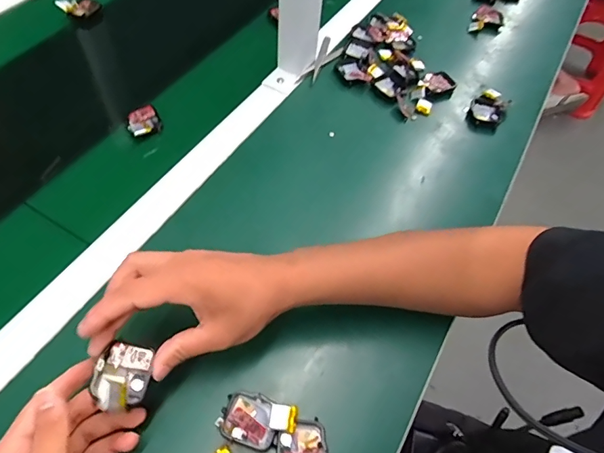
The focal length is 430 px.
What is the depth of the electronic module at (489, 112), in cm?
59.5
